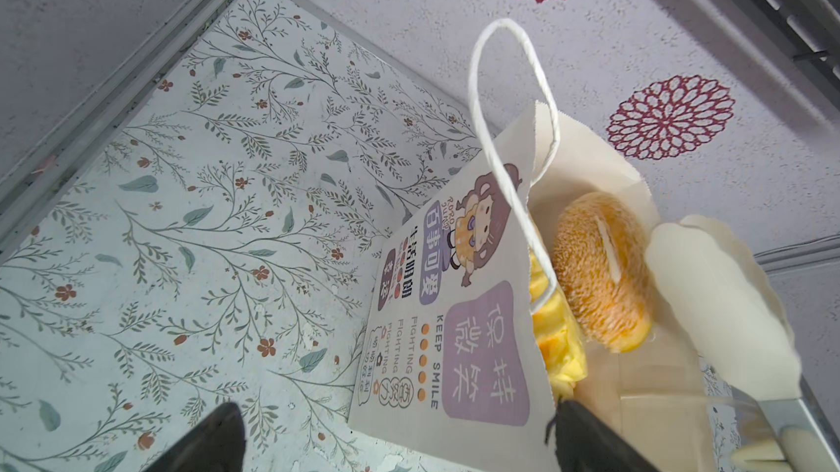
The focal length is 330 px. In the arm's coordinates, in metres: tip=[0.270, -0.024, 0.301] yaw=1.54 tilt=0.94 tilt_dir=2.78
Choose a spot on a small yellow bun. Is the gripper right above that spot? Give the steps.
Small yellow bun: at (600, 268)
Spot straight below the gripper: (284, 394)
Error right in the image ≈ 0.158 m
Error up in the image ≈ 0.073 m
Image right, in the arm's axes = (cos(yaw), sin(yaw)) = (cos(1.54), sin(1.54)) = (0.031, 1.000)
Image up, in the arm's axes = (-sin(yaw), cos(yaw)) = (-1.000, 0.031)
Move = error right × image right + error up × image up = 0.158 × (0.031, 1.000) + 0.073 × (-1.000, 0.031) = (-0.068, 0.160) m
New position = tip + move = (0.270, -0.024) + (-0.068, 0.160) = (0.202, 0.136) m
Distance to move = √((-0.068)² + 0.160²) = 0.174 m
Lined up (within 0.02 m)? 0.174 ≥ 0.02, so no
